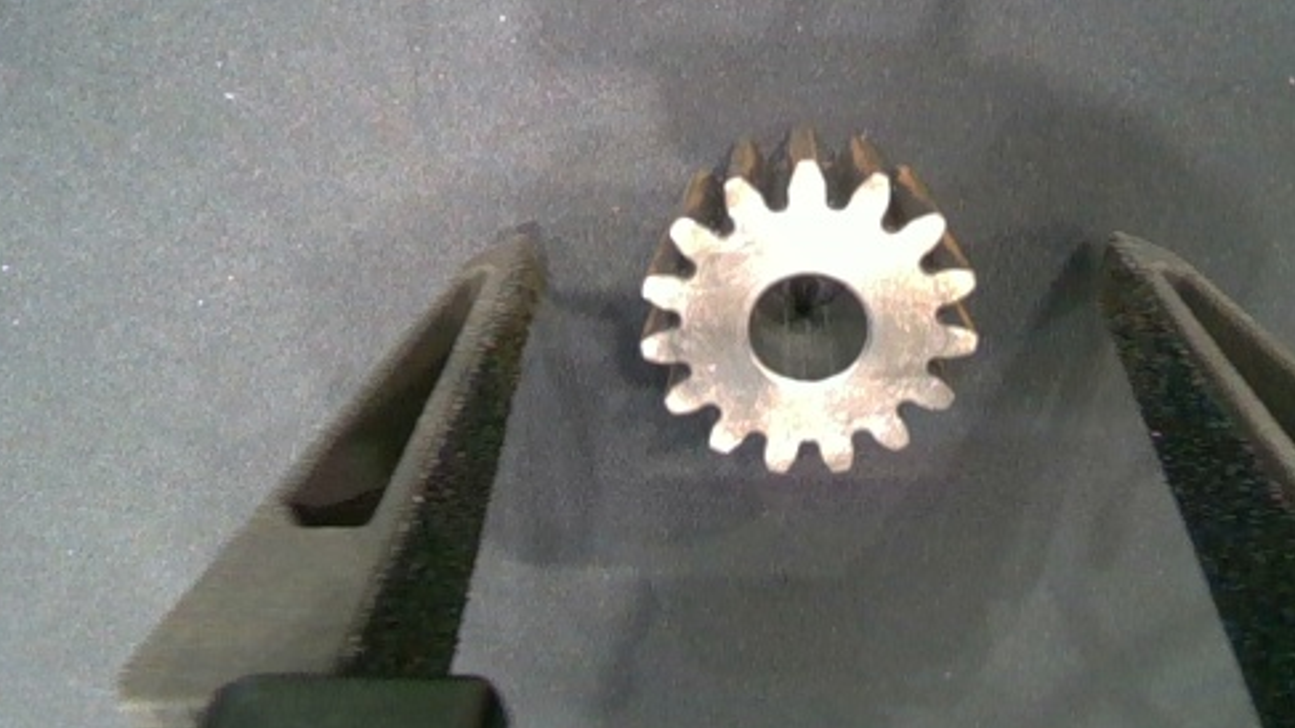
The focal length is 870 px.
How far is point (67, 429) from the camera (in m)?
0.147
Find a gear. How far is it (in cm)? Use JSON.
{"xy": [783, 330], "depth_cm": 12.7}
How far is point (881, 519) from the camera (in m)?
0.148
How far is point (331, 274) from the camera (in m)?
0.134
